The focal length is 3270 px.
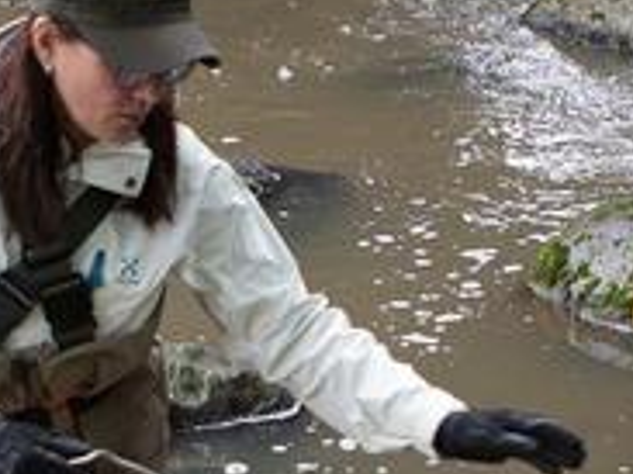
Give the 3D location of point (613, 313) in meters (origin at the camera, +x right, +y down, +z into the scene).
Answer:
(0.66, 0.17, 7.23)

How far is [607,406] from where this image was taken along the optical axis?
6.73 m

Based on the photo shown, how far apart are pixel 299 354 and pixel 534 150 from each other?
211 inches

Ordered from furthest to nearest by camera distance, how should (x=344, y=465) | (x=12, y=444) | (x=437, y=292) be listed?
(x=437, y=292)
(x=344, y=465)
(x=12, y=444)

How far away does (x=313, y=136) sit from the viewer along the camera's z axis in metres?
9.16

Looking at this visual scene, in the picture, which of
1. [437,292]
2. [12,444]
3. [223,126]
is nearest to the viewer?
[12,444]

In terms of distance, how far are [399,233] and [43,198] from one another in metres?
4.71

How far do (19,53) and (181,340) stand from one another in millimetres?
3717

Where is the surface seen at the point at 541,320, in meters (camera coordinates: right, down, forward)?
(0.51, 0.19, 7.35)

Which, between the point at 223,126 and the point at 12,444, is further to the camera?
the point at 223,126

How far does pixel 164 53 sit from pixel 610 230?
4.35 m

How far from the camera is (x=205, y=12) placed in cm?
1114

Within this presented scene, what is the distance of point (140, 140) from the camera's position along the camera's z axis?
3439 mm

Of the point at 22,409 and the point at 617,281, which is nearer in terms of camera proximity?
the point at 22,409

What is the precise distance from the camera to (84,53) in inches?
130

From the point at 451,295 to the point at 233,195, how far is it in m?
3.91

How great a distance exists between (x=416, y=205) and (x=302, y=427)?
1873 millimetres

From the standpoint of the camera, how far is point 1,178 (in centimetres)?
336

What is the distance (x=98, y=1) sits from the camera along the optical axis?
129 inches

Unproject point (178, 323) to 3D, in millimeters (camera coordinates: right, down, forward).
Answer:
(-306, 192, 7261)

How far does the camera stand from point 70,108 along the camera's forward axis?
336 centimetres

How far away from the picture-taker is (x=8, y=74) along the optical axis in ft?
11.0

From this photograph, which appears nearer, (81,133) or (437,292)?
(81,133)
